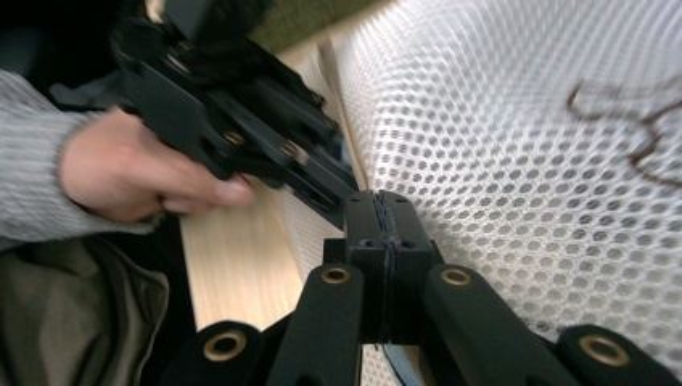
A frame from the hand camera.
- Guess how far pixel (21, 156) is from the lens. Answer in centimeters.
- about 18.6 cm
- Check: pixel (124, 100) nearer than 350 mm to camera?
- yep
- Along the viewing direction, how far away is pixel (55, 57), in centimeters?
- about 40.3 cm
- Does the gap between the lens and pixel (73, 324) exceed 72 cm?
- nope
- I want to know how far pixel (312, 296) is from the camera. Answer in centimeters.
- about 6.4 cm
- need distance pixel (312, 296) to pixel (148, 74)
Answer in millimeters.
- about 125 mm
